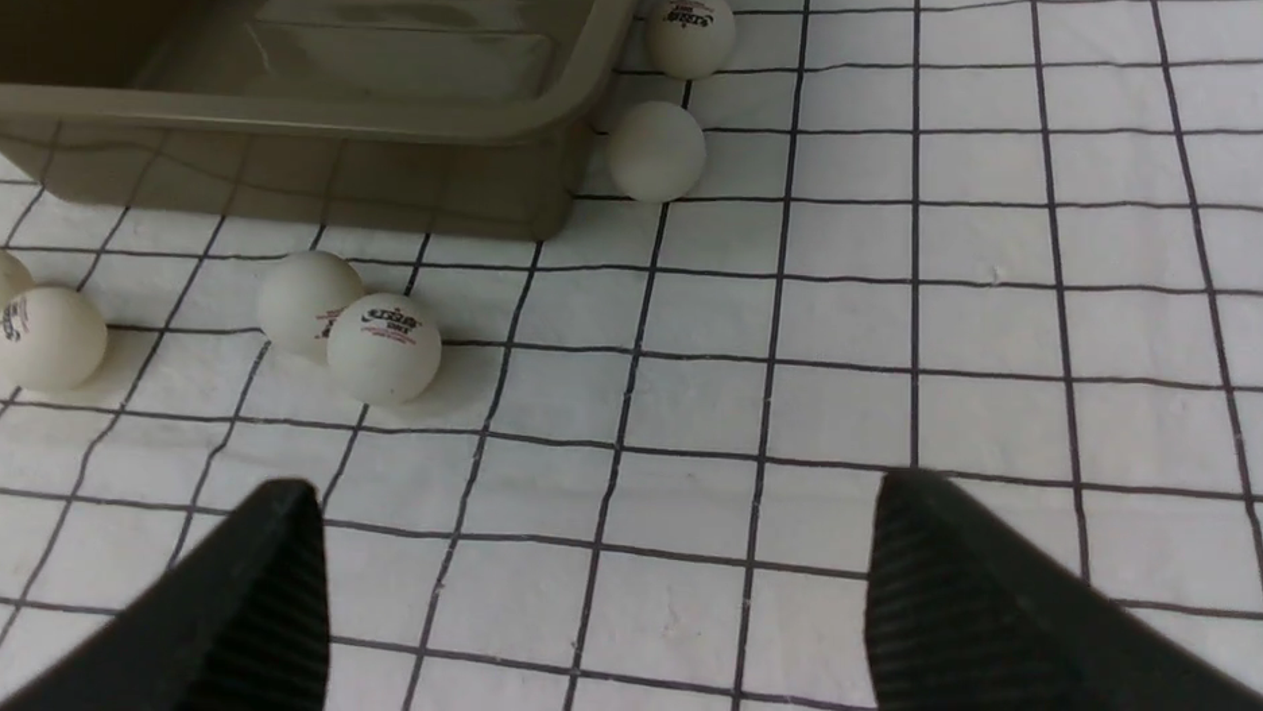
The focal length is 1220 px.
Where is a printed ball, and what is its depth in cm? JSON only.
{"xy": [386, 342], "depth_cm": 41.9}
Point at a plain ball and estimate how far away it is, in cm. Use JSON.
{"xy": [655, 149], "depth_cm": 47.6}
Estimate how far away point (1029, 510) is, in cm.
37.8
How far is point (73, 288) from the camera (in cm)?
51.1
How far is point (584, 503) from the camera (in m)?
0.403
